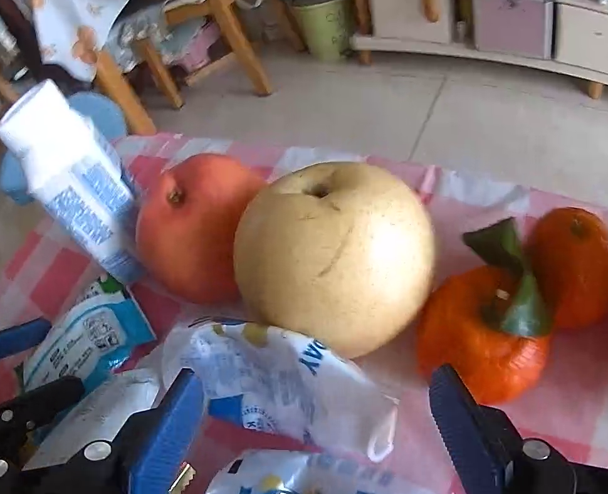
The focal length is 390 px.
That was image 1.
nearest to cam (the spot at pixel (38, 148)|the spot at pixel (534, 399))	spot at pixel (534, 399)
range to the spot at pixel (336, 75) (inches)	48.3
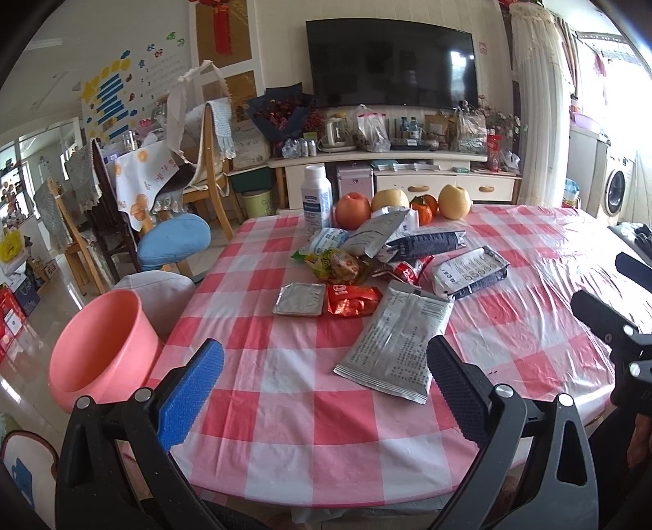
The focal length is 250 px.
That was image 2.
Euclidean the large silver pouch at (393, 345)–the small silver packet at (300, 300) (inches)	5.4
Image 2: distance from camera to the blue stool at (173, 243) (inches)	26.0
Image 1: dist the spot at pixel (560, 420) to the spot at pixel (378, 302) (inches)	3.8
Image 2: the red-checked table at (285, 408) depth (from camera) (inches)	8.3
